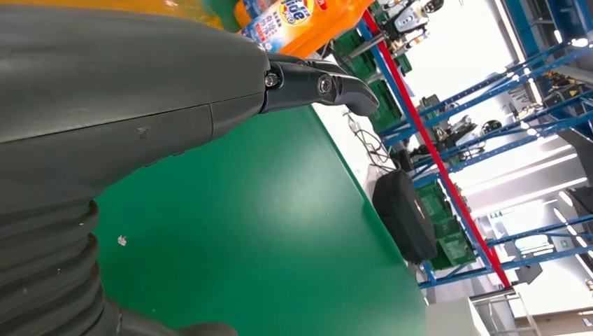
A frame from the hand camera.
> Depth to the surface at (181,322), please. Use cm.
30.7 centimeters
